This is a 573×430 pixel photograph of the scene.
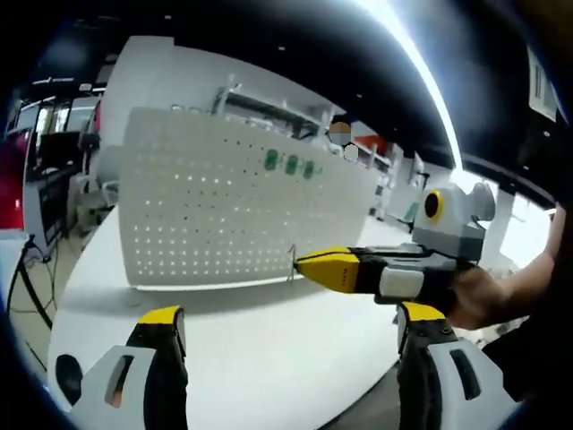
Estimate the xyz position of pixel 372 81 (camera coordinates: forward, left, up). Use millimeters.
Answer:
(2263, -1327, 2208)

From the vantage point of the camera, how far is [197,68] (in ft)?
6.05

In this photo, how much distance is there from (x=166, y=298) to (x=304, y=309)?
0.33 meters

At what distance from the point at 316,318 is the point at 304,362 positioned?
13.6 cm

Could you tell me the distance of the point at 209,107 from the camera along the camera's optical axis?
2.22 m

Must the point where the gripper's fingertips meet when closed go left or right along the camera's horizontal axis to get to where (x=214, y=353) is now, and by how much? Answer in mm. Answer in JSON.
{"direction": "left", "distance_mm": 128}

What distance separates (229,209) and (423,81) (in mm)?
3197

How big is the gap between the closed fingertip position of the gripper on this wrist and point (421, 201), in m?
0.16

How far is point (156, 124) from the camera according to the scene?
9.15 inches

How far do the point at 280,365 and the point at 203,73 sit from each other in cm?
314.2

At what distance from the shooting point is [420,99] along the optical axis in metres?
2.20

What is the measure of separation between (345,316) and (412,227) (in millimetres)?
2013

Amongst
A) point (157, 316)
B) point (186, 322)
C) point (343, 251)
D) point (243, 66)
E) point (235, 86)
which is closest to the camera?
point (157, 316)

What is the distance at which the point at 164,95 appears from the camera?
176.2 centimetres

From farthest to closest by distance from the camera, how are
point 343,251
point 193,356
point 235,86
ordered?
1. point 235,86
2. point 193,356
3. point 343,251

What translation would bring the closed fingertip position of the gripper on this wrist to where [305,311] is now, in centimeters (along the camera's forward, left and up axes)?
(30.5, -4.2, -17.6)

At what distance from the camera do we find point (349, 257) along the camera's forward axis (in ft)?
0.44

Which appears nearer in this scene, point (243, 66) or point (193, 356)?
point (193, 356)

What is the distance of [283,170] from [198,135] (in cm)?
19.3

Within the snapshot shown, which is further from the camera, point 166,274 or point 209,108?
point 209,108

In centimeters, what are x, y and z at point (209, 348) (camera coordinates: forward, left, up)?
(25.7, 14.2, -22.8)

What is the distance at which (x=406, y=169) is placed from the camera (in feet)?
14.92

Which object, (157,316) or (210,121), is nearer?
(157,316)

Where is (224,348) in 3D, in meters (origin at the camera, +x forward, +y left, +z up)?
(0.269, 0.117, -0.232)

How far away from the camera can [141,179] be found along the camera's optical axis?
252mm

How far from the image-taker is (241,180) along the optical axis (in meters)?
0.36

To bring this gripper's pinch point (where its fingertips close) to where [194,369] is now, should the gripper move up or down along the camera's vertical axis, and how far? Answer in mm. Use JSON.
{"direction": "down", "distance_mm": 191}
